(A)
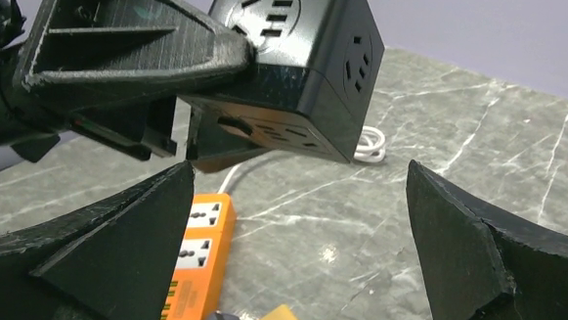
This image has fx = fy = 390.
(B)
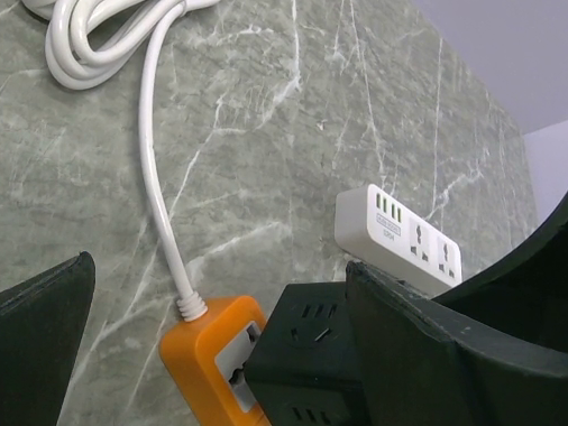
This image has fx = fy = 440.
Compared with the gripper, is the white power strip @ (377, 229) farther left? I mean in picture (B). nope
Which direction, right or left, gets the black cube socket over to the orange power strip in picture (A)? left
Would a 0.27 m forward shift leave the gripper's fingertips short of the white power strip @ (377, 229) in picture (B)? nope
